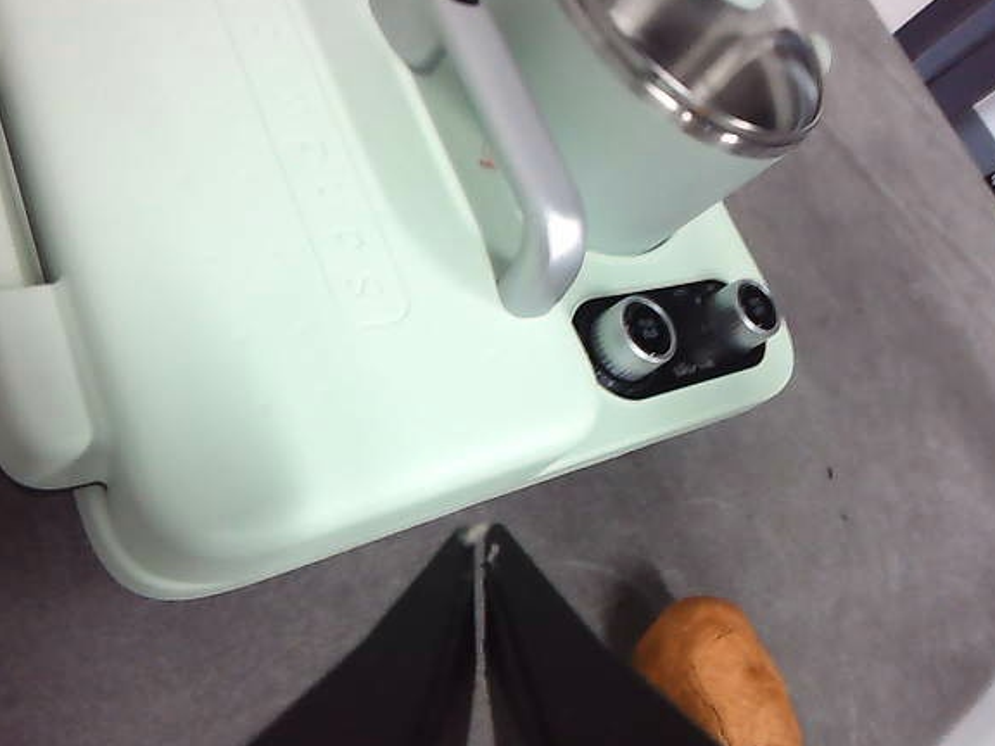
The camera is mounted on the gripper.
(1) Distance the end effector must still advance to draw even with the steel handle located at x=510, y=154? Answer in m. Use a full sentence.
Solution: The steel handle located at x=510, y=154 lies ahead of the gripper tips, along the gripper axis, by 0.166 metres.
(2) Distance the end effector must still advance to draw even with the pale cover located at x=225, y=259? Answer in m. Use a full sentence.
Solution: The pale cover located at x=225, y=259 lies ahead of the gripper tips, along the gripper axis, by 0.122 metres.
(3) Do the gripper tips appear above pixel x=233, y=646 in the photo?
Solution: Yes.
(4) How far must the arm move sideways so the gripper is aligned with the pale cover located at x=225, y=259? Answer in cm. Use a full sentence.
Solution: The left-right offset of the pale cover located at x=225, y=259 with respect to the end effector is 7.6 centimetres left.
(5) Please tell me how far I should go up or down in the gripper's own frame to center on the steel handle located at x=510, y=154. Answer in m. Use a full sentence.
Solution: The up/down move of the end effector in its own frame that lines it up with the steel handle located at x=510, y=154 is 0.045 metres up.
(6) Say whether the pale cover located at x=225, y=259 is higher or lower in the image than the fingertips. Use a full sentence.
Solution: In the image, the pale cover located at x=225, y=259 appears higher than the fingertips.
